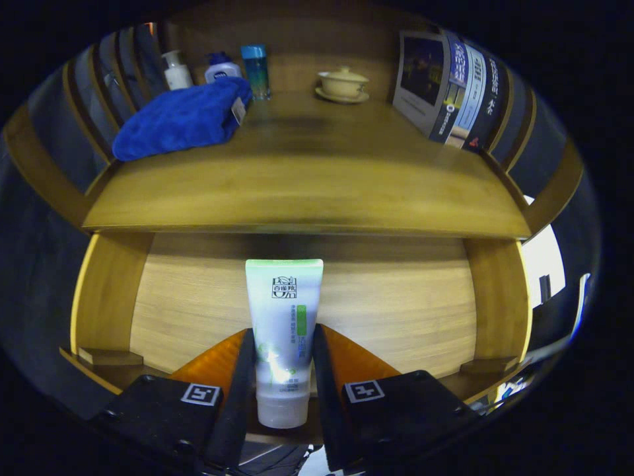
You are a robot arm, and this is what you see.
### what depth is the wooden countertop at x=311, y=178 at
19.0 cm.

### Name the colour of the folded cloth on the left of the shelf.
The folded cloth is blue.

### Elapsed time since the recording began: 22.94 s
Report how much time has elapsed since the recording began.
22.94 s

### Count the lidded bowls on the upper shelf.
There is one lidded bowl on the upper shelf.

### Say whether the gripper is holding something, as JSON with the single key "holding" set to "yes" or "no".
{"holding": "yes"}

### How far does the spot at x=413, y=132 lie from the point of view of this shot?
26.9 cm.

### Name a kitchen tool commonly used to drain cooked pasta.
A colander

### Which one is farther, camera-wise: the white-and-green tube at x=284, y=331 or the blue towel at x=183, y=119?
The blue towel.

